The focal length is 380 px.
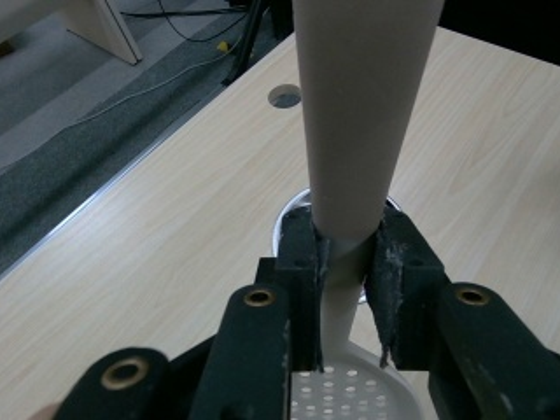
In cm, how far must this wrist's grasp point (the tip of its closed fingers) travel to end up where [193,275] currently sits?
32.3

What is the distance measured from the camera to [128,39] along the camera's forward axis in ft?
5.35

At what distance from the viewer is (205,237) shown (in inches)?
17.03

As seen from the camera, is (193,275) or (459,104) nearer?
(193,275)

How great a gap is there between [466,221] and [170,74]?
60.32 inches

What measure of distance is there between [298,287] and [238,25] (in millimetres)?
1920

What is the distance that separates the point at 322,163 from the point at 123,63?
1899 mm

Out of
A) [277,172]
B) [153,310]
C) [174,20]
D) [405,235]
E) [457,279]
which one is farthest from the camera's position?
[174,20]

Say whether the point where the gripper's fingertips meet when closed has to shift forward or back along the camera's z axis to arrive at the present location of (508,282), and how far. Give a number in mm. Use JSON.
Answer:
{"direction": "forward", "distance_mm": 244}

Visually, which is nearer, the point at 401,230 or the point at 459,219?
the point at 401,230

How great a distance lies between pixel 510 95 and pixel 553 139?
8.5 cm

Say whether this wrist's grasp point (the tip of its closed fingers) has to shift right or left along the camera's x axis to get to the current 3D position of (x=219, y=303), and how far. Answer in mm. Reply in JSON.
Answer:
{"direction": "left", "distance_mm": 79}

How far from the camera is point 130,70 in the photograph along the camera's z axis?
1694 mm

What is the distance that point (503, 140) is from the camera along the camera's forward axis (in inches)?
17.55

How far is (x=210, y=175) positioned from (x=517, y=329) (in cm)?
44.2

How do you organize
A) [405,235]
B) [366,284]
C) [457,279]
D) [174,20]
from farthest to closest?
[174,20]
[457,279]
[366,284]
[405,235]

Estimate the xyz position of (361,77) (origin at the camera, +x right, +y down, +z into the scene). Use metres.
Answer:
(0.012, -0.019, 0.055)

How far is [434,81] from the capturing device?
514 mm

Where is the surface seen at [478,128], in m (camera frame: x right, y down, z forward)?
(0.252, -0.103, 0.461)

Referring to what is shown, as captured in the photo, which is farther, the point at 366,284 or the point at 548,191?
the point at 548,191

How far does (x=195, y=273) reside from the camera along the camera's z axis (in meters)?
0.41

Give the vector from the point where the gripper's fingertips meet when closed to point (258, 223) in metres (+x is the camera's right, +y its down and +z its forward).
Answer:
(-0.043, 0.007, 0.321)

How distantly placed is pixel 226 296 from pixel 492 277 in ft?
0.88

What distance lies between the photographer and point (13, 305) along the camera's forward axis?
42.2 cm

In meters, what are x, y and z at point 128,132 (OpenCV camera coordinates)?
(-0.572, -0.296, 1.496)

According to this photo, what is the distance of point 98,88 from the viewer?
65.21 inches

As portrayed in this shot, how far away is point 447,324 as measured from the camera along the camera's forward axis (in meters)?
0.07
